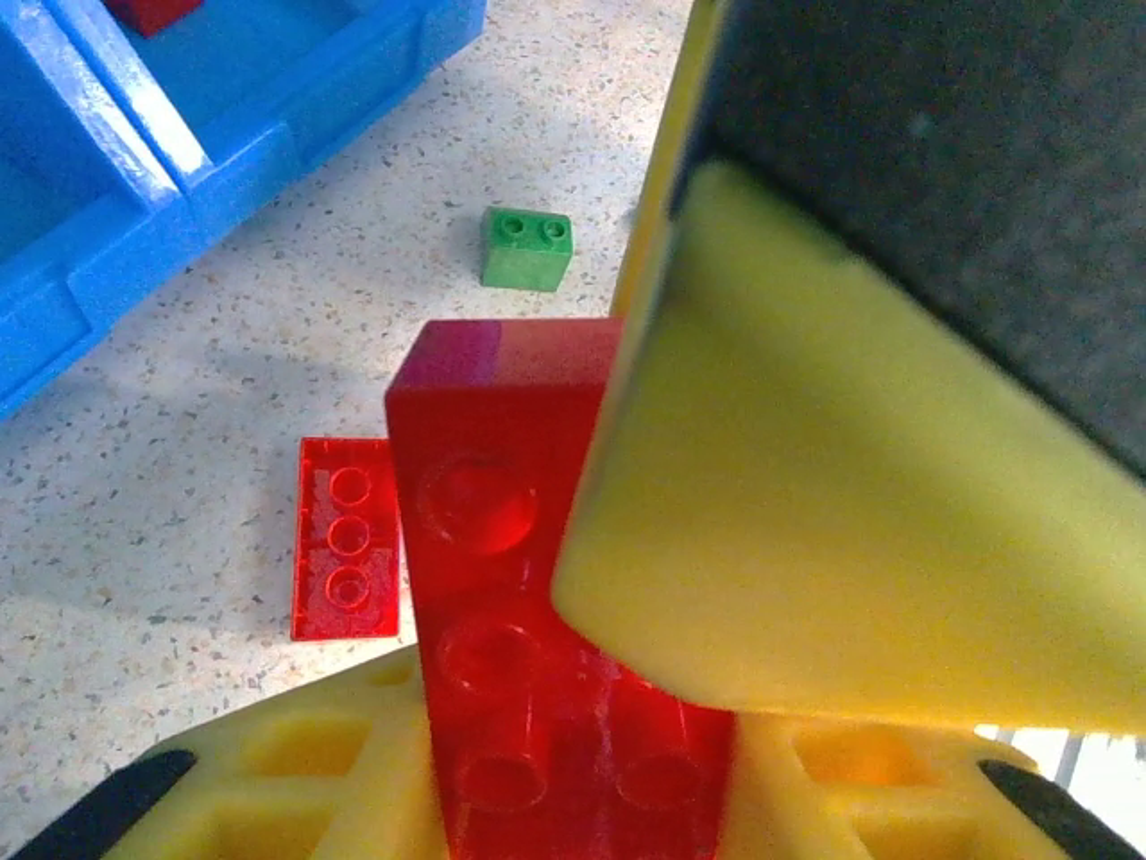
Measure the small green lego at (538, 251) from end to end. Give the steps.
Real size ~ 3.3 cm
Edges: (485, 246), (570, 254)
Apparent size = sqrt((570 - 485)**2 + (254 - 246)**2) = 85 px
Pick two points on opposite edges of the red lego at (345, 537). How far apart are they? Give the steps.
Real size ~ 6.2 cm
Edges: (345, 439), (345, 636)
Apparent size = 636 - 439 = 197 px
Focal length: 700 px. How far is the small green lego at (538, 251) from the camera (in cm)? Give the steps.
Depth = focal length * real size / apparent size = 700 * 3.3 / 85 = 27.2 cm
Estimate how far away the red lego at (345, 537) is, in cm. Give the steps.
Depth = focal length * real size / apparent size = 700 * 6.2 / 197 = 22.0 cm
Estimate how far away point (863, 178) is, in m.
0.027
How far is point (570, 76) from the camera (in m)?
0.335
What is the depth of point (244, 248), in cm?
26.5
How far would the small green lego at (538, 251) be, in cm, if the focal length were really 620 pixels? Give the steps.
Depth = focal length * real size / apparent size = 620 * 3.3 / 85 = 24.1 cm
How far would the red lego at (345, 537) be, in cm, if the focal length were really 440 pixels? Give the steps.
Depth = focal length * real size / apparent size = 440 * 6.2 / 197 = 13.8 cm
